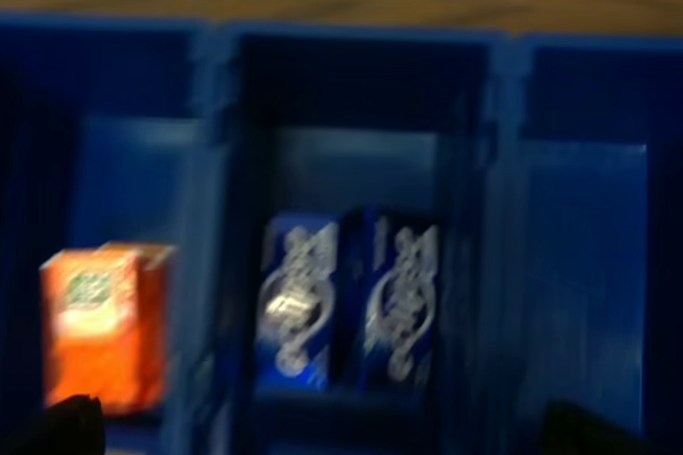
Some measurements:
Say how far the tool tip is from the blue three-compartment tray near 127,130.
19.2 cm.

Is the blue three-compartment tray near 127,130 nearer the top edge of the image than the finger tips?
Yes.

